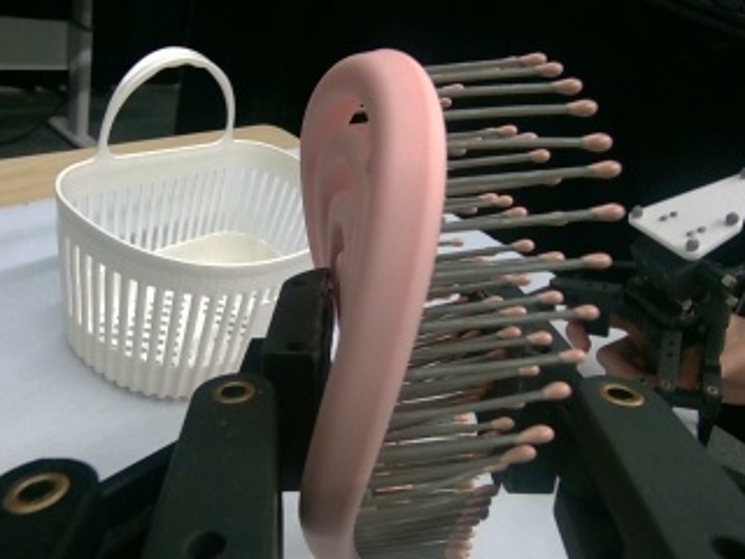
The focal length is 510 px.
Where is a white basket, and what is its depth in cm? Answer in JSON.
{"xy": [182, 236], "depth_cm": 34.4}
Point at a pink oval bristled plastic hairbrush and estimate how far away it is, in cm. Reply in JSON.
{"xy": [403, 324], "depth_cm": 5.8}
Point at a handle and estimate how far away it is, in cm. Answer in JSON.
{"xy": [171, 57], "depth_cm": 25.7}
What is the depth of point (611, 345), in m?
0.338
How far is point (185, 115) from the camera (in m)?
1.629
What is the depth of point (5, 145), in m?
1.579
